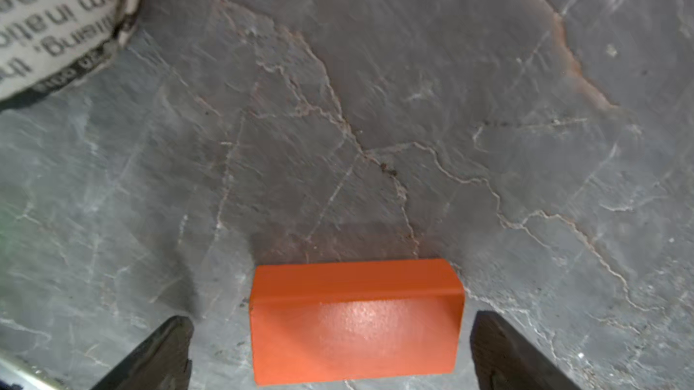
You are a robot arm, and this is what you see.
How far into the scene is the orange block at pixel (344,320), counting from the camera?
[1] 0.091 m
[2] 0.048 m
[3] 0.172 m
[1]
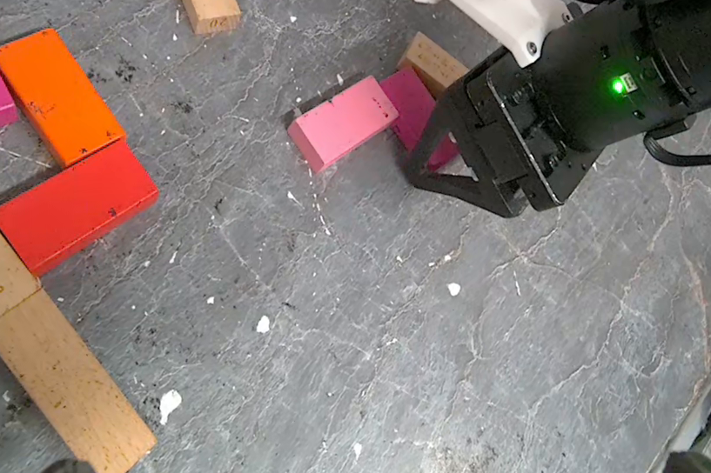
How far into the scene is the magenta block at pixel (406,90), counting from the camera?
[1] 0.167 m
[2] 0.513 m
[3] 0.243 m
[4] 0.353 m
[4]
